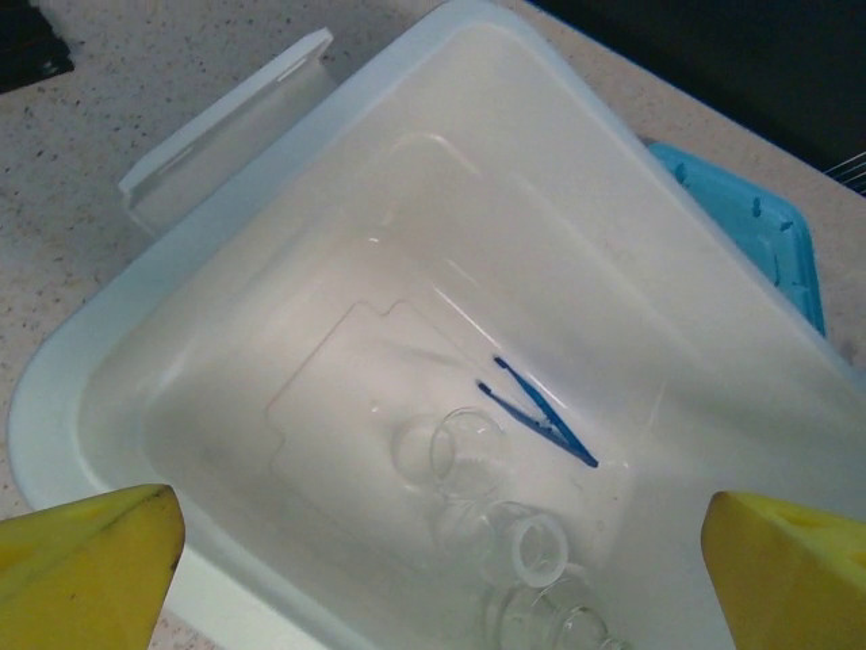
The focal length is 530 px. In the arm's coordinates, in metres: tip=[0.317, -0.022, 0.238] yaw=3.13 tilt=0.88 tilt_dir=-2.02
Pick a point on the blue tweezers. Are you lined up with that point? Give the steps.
Blue tweezers: at (551, 427)
Going straight down, the gripper lands at: (256, 495)
Error right in the image ≈ 0.198 m
Error up in the image ≈ 0.046 m
Image right, in the arm's axes = (cos(yaw), sin(yaw)) = (cos(3.13), sin(3.13)) = (-1.000, 0.012)
Image up, in the arm's axes = (-sin(yaw), cos(yaw)) = (-0.012, -1.000)
Move = error right · image right + error up · image up = 0.198 · (-1.000, 0.012) + 0.046 · (-0.012, -1.000) = (-0.199, -0.044) m
Goal = tip + move = (0.317, -0.022) + (-0.199, -0.044) = (0.118, -0.066) m
Length of the move = √((-0.199)² + (-0.044)²) = 0.204 m
Lined up (within 0.02 m)? 0.204 ≥ 0.02, so no
